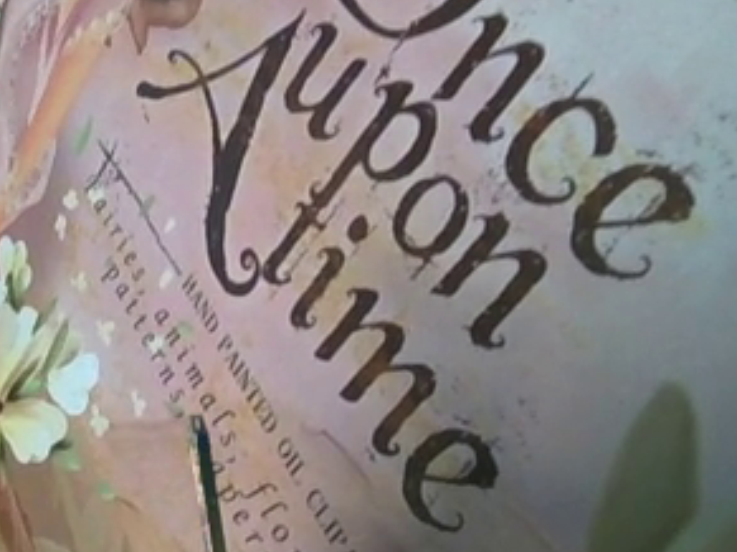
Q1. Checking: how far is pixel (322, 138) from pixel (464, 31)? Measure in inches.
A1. Roughly 0.8 in

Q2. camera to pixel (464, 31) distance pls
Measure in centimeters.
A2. Roughly 9.8 cm

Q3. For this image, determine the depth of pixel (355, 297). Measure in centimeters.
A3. Roughly 10.3 cm

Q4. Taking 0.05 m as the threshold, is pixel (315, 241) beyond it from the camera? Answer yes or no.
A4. Yes

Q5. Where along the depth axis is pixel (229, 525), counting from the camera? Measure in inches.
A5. Roughly 4.4 in

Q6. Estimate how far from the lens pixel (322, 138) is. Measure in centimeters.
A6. Roughly 10.9 cm

